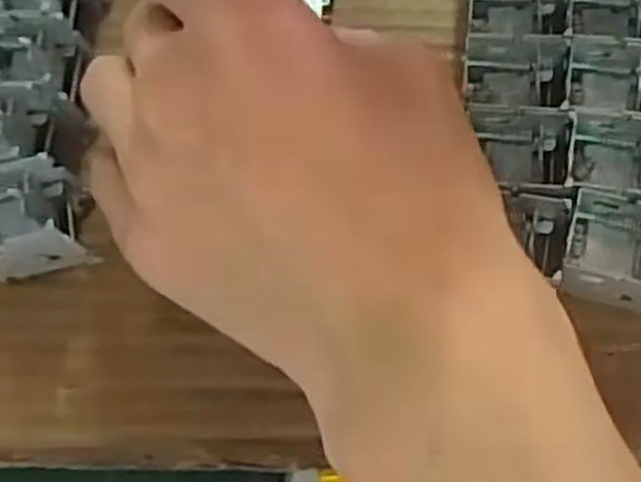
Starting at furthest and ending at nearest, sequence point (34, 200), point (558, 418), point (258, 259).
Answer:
1. point (34, 200)
2. point (258, 259)
3. point (558, 418)

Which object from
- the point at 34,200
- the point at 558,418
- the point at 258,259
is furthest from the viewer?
the point at 34,200

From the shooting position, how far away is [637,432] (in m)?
0.216

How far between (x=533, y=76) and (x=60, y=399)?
0.165m

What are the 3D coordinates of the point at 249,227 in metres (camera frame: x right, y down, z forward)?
(-0.014, -0.003, 0.177)

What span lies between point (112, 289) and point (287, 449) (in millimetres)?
72

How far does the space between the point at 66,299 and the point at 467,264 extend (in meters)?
0.139

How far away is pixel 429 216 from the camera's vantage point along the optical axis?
0.171 meters

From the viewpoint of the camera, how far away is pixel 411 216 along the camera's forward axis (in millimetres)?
171

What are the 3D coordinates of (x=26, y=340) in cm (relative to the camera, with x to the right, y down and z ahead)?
(-8.3, 2.9, 25.5)

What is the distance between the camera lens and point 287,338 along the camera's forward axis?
18.2cm

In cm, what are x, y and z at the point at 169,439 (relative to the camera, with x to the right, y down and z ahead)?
(-4.1, 5.5, 23.9)

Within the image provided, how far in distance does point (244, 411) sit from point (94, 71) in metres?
0.100

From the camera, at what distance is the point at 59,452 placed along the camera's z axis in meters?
0.244

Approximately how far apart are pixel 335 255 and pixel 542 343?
4.6 centimetres

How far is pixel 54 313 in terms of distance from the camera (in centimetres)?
25.6

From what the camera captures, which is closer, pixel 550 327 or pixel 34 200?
pixel 550 327

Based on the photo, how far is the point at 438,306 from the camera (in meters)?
0.159

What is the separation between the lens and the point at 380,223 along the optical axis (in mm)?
170

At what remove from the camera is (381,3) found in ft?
0.885

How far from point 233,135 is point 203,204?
0.016 meters

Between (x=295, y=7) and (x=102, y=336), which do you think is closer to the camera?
(x=295, y=7)

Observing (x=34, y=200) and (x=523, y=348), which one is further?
(x=34, y=200)
